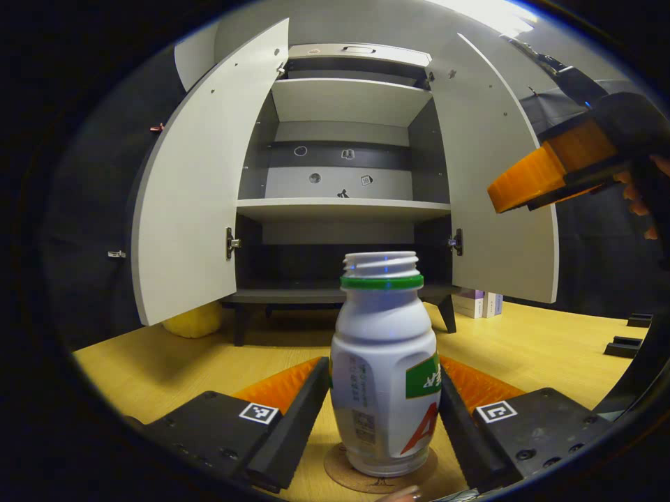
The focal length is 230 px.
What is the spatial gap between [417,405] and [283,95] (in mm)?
857

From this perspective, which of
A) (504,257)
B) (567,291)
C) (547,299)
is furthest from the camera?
(567,291)

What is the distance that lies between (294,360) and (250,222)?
15.76 inches

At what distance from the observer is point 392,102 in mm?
581

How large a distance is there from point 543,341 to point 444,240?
38.2cm

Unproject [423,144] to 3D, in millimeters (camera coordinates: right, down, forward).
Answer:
(270, -396, 605)

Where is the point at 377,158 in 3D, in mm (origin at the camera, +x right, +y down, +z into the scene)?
(143, -383, 737)

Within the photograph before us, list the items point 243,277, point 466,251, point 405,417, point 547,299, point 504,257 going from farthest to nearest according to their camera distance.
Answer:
point 243,277, point 466,251, point 504,257, point 547,299, point 405,417

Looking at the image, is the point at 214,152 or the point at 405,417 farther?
the point at 214,152

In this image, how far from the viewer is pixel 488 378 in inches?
3.15

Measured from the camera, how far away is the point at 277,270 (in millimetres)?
714

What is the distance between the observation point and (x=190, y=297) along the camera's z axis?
0.263 m

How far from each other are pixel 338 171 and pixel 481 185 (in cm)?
50.6

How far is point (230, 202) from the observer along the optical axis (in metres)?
0.406

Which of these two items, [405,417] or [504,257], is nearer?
[405,417]

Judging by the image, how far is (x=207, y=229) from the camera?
1.059 feet

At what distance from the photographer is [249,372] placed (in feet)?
1.100

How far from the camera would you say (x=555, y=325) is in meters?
0.343

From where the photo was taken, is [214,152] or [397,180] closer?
[214,152]

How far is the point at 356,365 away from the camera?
88 mm

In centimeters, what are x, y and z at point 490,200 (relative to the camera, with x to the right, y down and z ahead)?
(27.1, -10.6, 31.7)

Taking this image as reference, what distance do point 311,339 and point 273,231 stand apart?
396 millimetres

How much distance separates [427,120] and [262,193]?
596 mm
